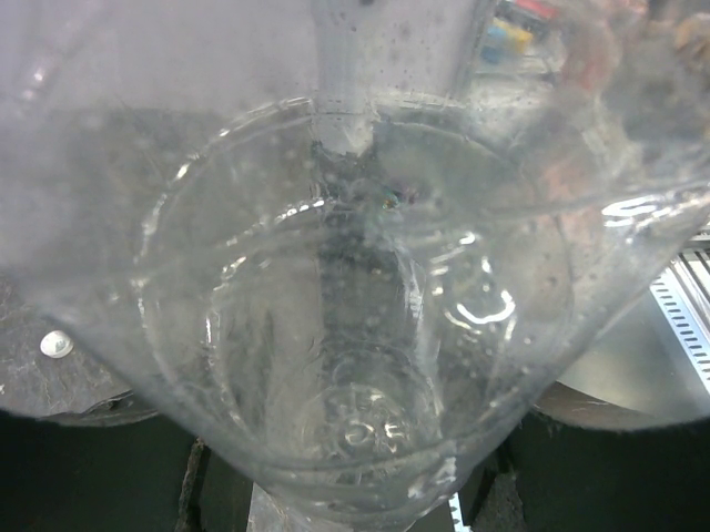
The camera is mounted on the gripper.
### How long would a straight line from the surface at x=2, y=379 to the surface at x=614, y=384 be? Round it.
71 centimetres

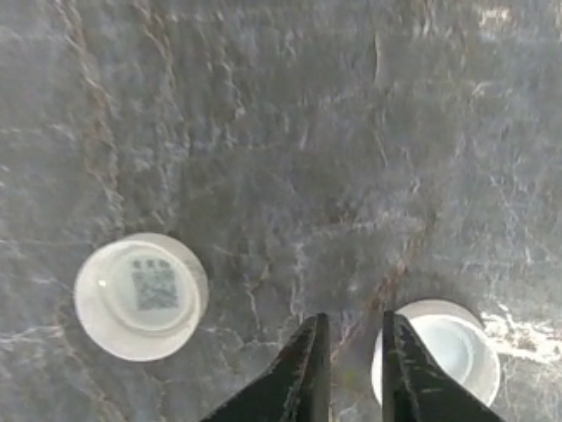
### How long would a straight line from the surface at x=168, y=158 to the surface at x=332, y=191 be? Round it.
4 centimetres

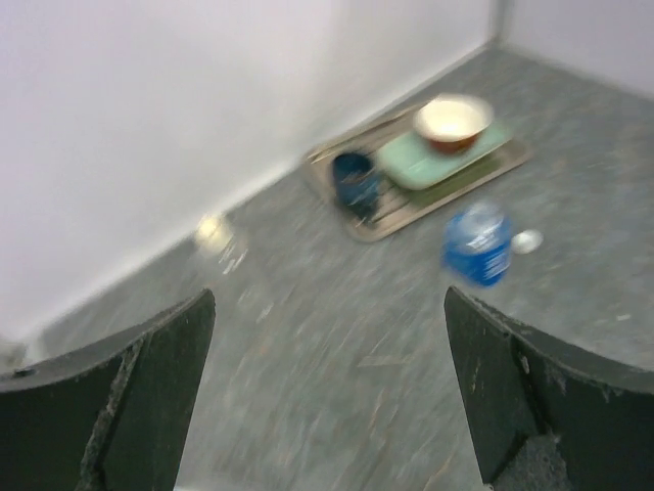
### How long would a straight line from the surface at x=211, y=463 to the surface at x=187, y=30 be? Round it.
56 centimetres

